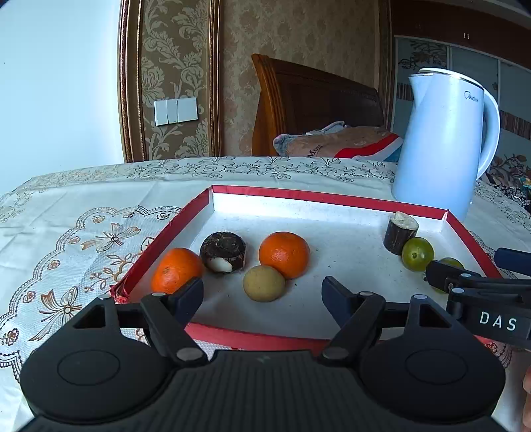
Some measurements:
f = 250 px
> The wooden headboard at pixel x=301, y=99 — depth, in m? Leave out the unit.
1.211
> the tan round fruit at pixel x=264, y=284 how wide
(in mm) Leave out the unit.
32
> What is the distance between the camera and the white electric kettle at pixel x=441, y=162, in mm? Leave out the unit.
290
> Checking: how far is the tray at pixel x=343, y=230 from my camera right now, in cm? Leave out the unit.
27.7
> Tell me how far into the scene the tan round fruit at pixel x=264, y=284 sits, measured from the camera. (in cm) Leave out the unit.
17.4
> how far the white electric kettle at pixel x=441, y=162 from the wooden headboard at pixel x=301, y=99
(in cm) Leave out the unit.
108.0
